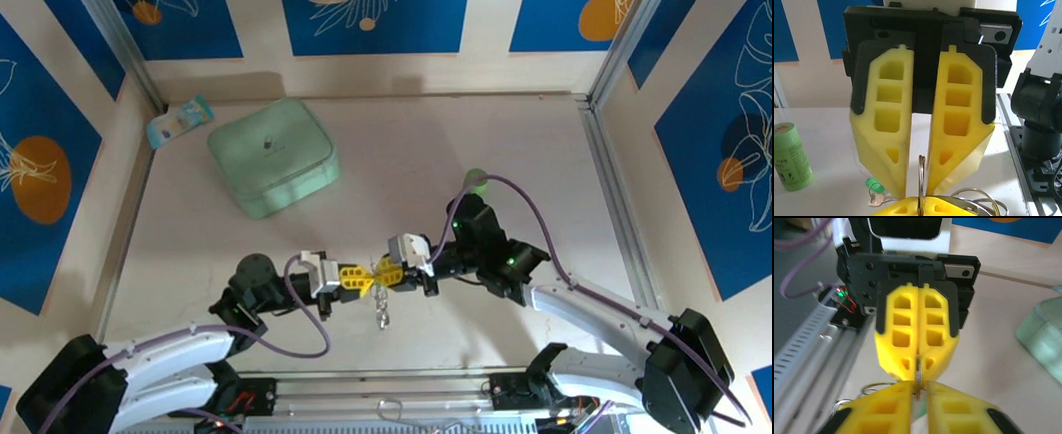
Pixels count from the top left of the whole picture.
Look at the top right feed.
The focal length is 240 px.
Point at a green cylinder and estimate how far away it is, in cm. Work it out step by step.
Location: (787, 156)
Opposite edges: (776, 124), (801, 189)
Apparent span = sqrt((801 - 776)^2 + (189 - 124)^2) = 70 px
Physical span ≈ 11.6 cm
Depth = focal length * physical span / apparent span = 240 * 11.6 / 70 = 39.8 cm
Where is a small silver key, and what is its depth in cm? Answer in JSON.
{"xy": [876, 200], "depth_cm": 36.8}
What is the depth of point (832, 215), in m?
0.348
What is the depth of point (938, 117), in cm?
9.7
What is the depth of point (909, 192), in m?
0.377
